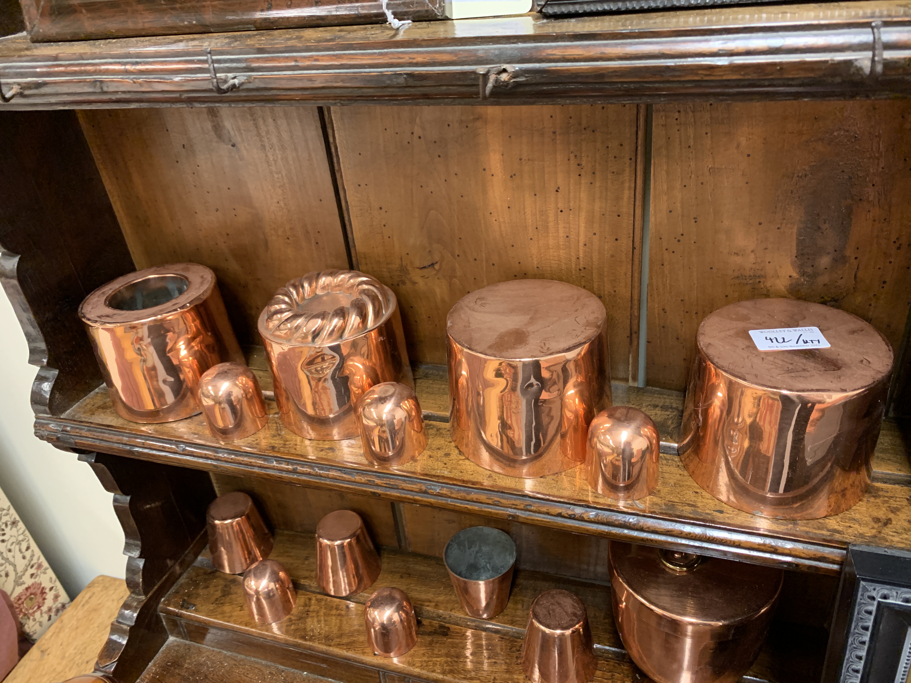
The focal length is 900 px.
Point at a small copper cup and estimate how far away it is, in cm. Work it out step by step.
Pixel: (622, 453)
Edges: (620, 405), (624, 499)
Span in pixels = √((624 − 620)² + (499 − 405)²) = 94 px
True span ≈ 7.1 cm
Depth = focal length × true span / span in pixels = 900 × 7.1 / 94 = 68.0 cm
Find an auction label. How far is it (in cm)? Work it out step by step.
Pixel: (789, 339)
Edges: (750, 335), (828, 342)
Span in pixels = √((828 − 750)² + (342 − 335)²) = 78 px
True span ≈ 5.8 cm
Depth = focal length × true span / span in pixels = 900 × 5.8 / 78 = 66.9 cm
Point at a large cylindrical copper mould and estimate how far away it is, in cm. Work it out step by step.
Pixel: (785, 408)
Edges: (760, 514), (809, 304)
Span in pixels = √((809 − 760)² + (514 − 304)²) = 216 px
True span ≈ 15.4 cm
Depth = focal length × true span / span in pixels = 900 × 15.4 / 216 = 64.2 cm
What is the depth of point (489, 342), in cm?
68.5
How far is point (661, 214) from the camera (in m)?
0.719
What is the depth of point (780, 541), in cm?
64.8
